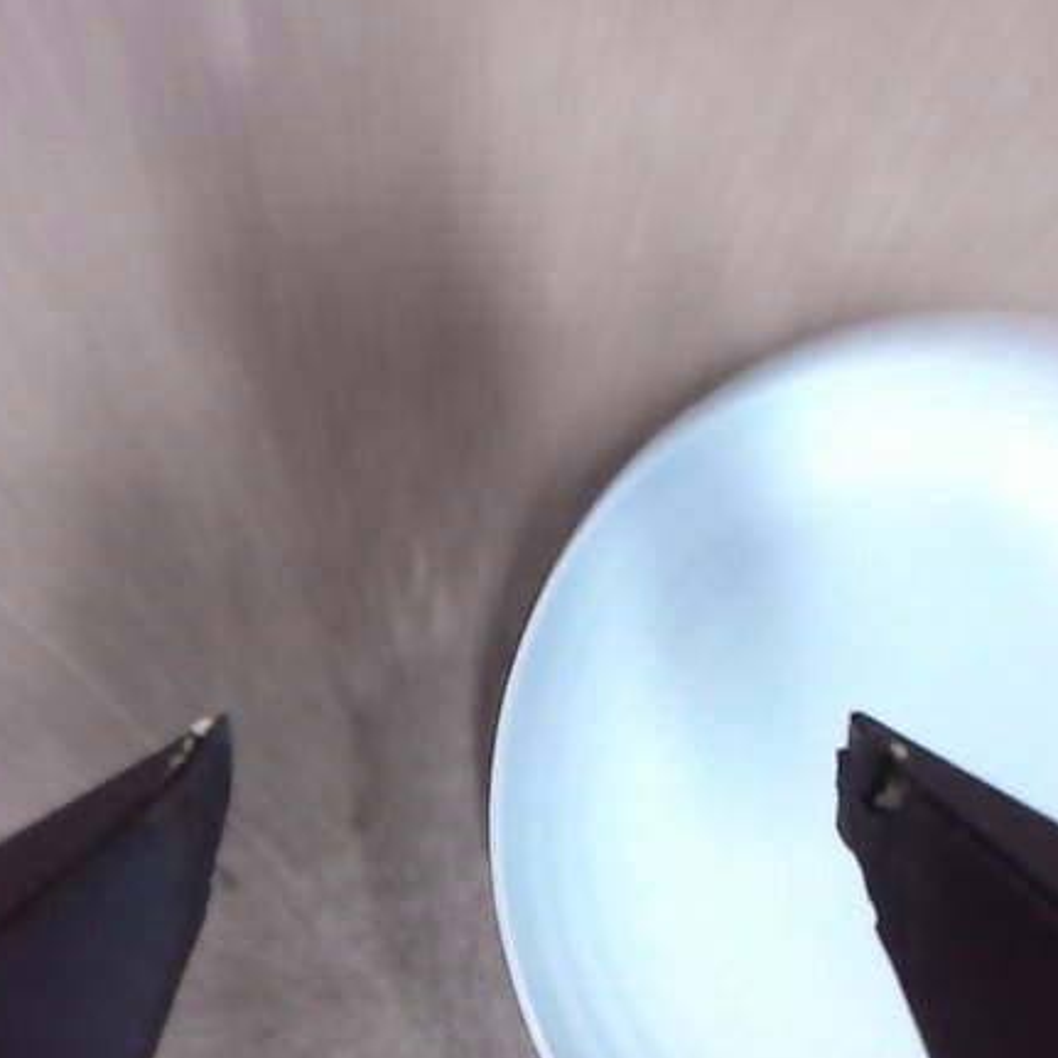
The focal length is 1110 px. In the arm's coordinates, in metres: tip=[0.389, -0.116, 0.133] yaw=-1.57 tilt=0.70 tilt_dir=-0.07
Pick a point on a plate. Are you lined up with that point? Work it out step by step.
Plate: at (990, 533)
Going straight down, the gripper lands at: (509, 825)
Error right in the image ≈ 0.114 m
Error up in the image ≈ 0.069 m
Image right, in the arm's axes = (cos(yaw), sin(yaw)) = (cos(-1.57), sin(-1.57)) = (0.001, -1.000)
Image up, in the arm's axes = (-sin(yaw), cos(yaw)) = (1.000, 0.001)
Move = error right × image right + error up × image up = 0.114 × (0.001, -1.000) + 0.069 × (1.000, 0.001) = (0.069, -0.114) m
Goal = tip + move = (0.389, -0.116) + (0.069, -0.114) = (0.458, -0.230) m
Length of the move = √(0.069² + (-0.114)²) = 0.133 m
Lined up (within 0.02 m)? 0.133 ≥ 0.02, so no
